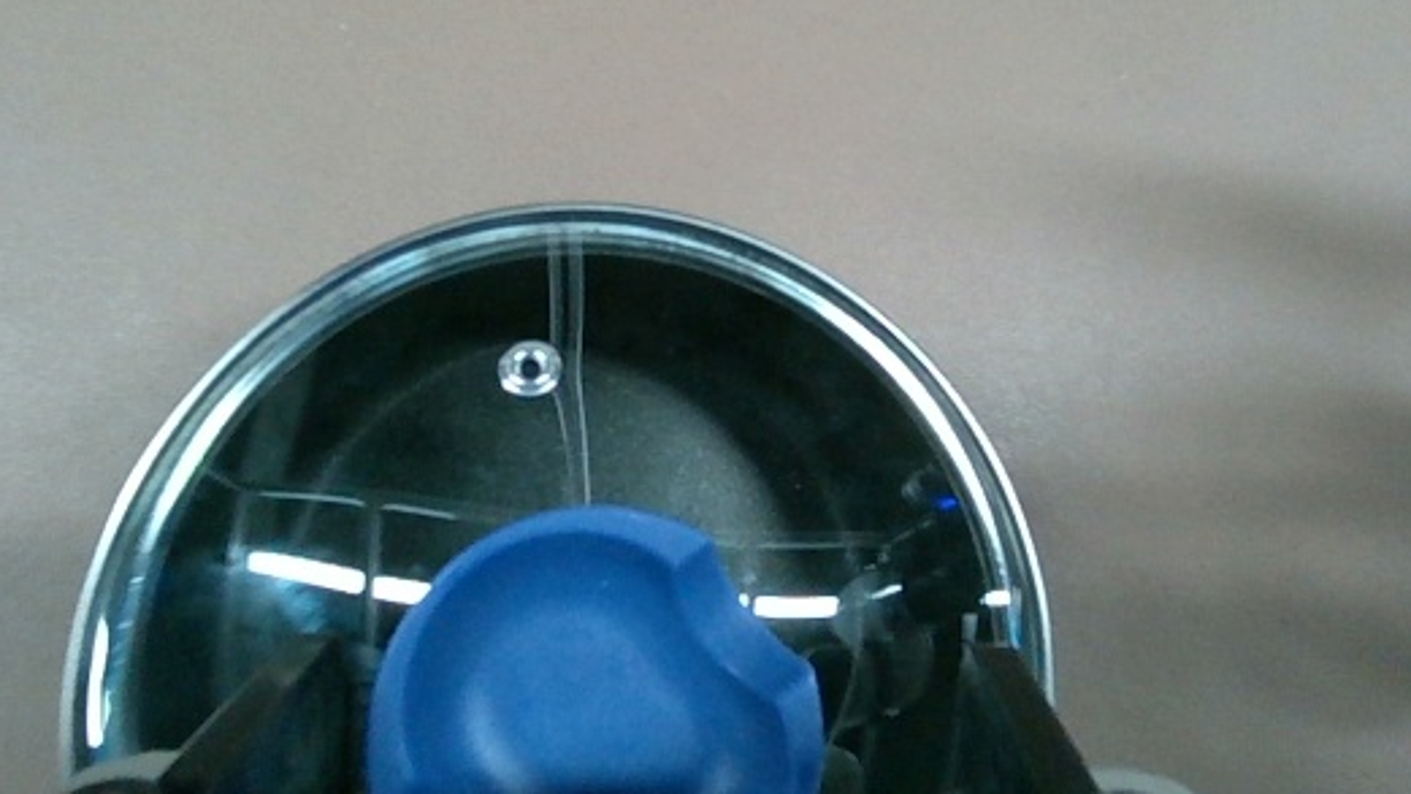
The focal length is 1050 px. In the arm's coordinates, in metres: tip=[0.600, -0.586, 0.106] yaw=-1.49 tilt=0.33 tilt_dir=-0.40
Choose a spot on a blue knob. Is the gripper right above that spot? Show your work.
Blue knob: at (594, 735)
Spot straight below the gripper: (654, 704)
Gap right in the image ≈ -0.010 m
Gap up in the image ≈ -0.001 m
Image right, in the arm's axes = (cos(yaw), sin(yaw)) = (cos(-1.49), sin(-1.49)) = (0.081, -0.997)
Image up, in the arm's axes = (-sin(yaw), cos(yaw)) = (0.997, 0.081)
Move = gap right × image right + gap up × image up = -0.010 × (0.081, -0.997) + (-0.001) × (0.997, 0.081) = (-0.002, 0.010) m
New position = tip + move = (0.600, -0.586) + (-0.002, 0.010) = (0.598, -0.576) m
Length of the move = √((-0.002)² + 0.010²) = 0.010 m
Lined up (within 0.02 m)? 0.010 < 0.02, so yes
